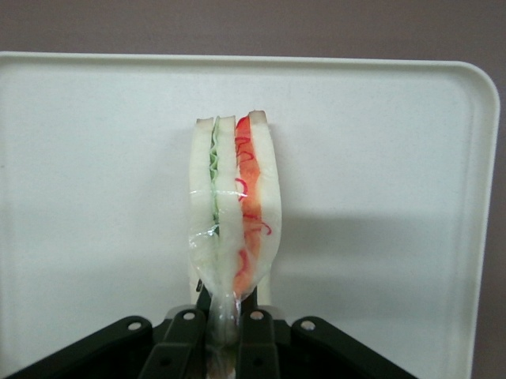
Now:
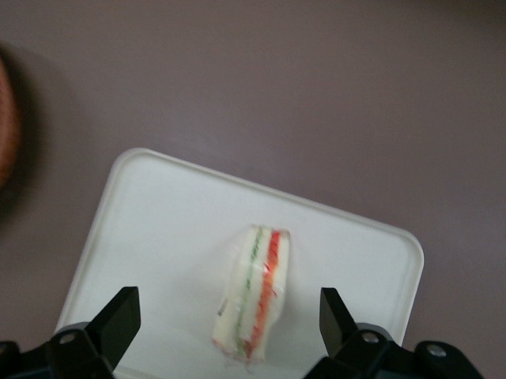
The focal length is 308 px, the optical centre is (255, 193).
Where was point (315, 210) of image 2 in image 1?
[300, 71]
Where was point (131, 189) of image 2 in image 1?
[6, 124]
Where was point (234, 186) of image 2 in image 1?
[161, 72]
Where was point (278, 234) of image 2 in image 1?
[246, 119]
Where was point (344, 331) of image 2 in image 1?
on the gripper
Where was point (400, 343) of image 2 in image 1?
[481, 240]
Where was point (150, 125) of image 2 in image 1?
out of view
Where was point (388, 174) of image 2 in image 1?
out of view
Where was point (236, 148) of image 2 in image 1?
[144, 8]
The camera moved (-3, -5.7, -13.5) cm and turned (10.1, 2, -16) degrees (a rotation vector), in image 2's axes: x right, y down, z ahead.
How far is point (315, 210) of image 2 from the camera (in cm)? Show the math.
Same point in image 1: (300, 71)
Lens distortion: small
Without the rotation = (300, 71) rotated by (-10.1, -2, 16) degrees = (310, 145)
Parallax in y = 145 - 210 = -65 px
Pixels from centre = 145 - 193 = -48 px
Depth = (focal length * move down - pixels from centre * move ahead) / parallax = (308 * (-5.7) - (-48) * (-13.5)) / (-65) = (-1755.6 - 648) / (-65) = -2403.6 / (-65) = 37.0 cm
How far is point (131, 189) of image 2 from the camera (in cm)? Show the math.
Same point in image 1: (6, 124)
Lens distortion: small
Without the rotation = (6, 124) rotated by (-10.1, -2, 16) degrees = (20, 112)
Parallax in x = 20 - 131 = -111 px
Pixels from centre = 20 - 255 = -235 px
Depth = (focal length * move right - pixels from centre * move ahead) / parallax = (308 * (-3) - (-235) * (-13.5)) / (-111) = (-924 - 3172.5) / (-111) = -4096.5 / (-111) = 36.9 cm
